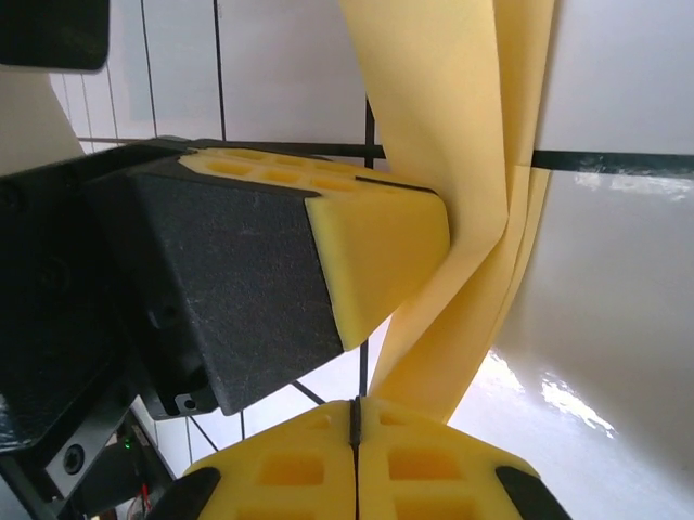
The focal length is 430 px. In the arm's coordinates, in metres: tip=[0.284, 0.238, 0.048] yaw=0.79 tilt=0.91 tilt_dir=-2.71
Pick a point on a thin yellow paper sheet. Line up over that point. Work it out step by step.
Thin yellow paper sheet: at (453, 67)
Going straight down, the gripper lands at: (449, 378)
Error right in the image ≈ 0.001 m
Error up in the image ≈ 0.077 m
Image right, in the arm's axes = (cos(yaw), sin(yaw)) = (cos(0.79), sin(0.79)) = (0.704, 0.710)
Image up, in the arm's axes = (-sin(yaw), cos(yaw)) = (-0.710, 0.704)
Move = error right * image right + error up * image up = 0.001 * (0.704, 0.710) + 0.077 * (-0.710, 0.704) = (-0.054, 0.055) m
Target = tip + move = (0.284, 0.238) + (-0.054, 0.055) = (0.230, 0.293) m
Length of the move = sqrt((-0.054)^2 + 0.055^2) = 0.077 m
Already lined up (within 0.02 m)? 0.077 >= 0.02, so no
